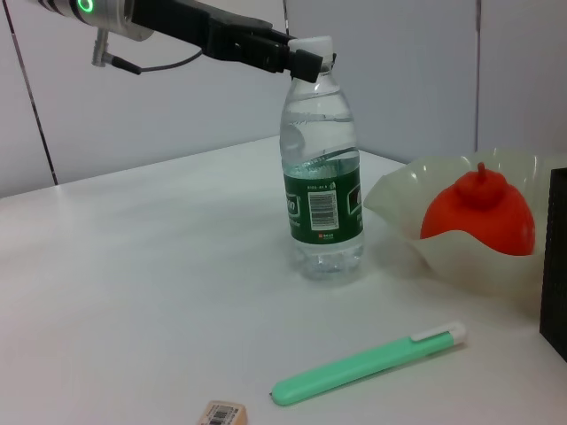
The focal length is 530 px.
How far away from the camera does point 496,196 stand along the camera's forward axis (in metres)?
0.416

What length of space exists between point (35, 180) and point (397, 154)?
52.3 centimetres

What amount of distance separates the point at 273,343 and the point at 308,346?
0.025 meters

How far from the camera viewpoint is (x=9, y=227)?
2.097 feet

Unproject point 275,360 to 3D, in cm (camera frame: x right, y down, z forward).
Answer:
(-0.9, 9.6, 35.2)

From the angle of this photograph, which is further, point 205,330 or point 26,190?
point 26,190

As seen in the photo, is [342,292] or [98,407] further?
[342,292]

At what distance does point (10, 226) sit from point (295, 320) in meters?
0.423

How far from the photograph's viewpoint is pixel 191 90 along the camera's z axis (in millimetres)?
850

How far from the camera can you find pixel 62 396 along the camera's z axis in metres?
0.342

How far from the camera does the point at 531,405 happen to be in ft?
0.956

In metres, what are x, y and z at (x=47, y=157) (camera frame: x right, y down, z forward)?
(-0.355, -0.083, 0.793)

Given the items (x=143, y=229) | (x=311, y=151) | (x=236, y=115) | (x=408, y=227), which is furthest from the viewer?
(x=236, y=115)

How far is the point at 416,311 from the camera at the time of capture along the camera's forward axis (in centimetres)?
38.7

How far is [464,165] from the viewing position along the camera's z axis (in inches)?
20.20

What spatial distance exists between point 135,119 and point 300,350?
578 millimetres

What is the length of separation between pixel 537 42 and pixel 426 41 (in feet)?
0.483

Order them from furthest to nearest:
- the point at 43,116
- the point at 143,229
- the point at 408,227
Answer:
the point at 43,116 > the point at 143,229 > the point at 408,227

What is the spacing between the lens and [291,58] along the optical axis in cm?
38.1

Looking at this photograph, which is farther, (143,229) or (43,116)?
(43,116)

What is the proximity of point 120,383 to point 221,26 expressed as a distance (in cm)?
25.2

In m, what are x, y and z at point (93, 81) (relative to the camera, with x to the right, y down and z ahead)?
(-0.284, -0.193, 0.785)

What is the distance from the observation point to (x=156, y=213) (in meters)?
0.631
